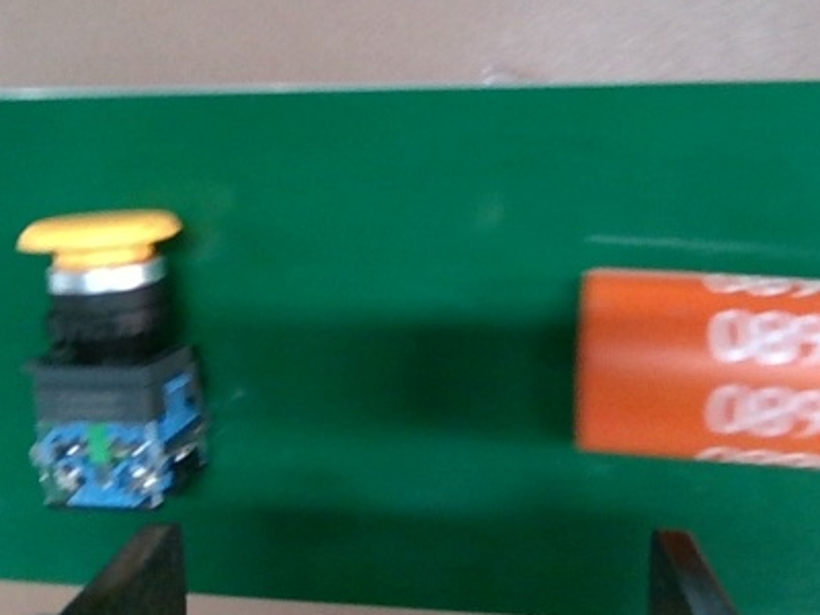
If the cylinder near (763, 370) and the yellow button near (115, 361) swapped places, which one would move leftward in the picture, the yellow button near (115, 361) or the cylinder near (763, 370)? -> the cylinder
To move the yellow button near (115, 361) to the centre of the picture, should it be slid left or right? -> right
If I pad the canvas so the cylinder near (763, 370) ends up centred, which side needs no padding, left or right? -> left
